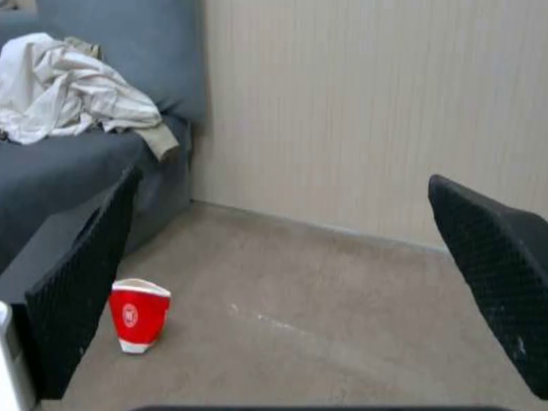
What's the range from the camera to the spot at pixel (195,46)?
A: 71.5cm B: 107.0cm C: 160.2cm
B: 107.0cm
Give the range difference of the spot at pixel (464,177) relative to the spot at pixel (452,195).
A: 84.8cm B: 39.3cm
A: 84.8cm
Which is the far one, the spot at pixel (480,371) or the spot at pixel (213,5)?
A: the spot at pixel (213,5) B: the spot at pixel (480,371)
A: the spot at pixel (213,5)
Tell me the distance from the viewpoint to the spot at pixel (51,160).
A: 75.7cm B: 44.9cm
A: 75.7cm
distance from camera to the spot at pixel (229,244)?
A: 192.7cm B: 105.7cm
B: 105.7cm
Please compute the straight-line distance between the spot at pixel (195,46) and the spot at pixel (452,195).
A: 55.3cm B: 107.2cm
B: 107.2cm
